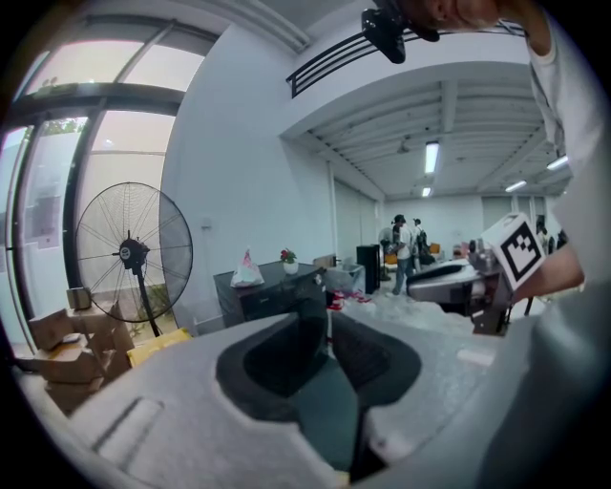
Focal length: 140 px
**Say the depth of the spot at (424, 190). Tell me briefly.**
Seen from the camera, the spot at (424, 190) lies at a depth of 329.4 centimeters.

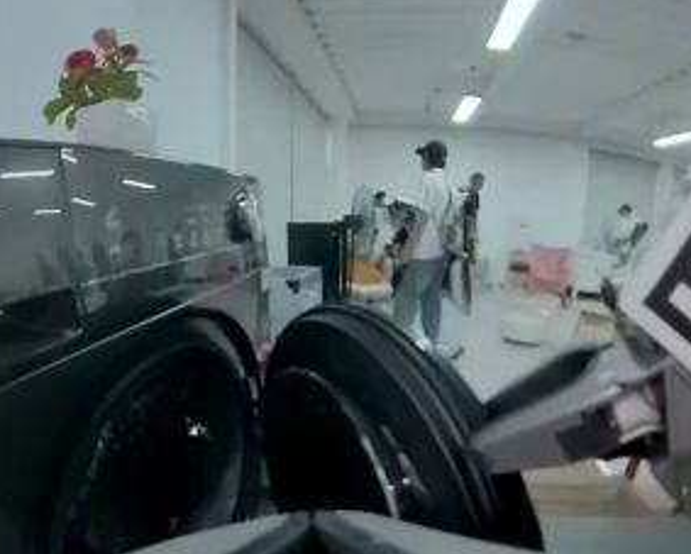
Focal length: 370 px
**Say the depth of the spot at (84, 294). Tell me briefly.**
Seen from the camera, the spot at (84, 294) lies at a depth of 20.7 centimeters.

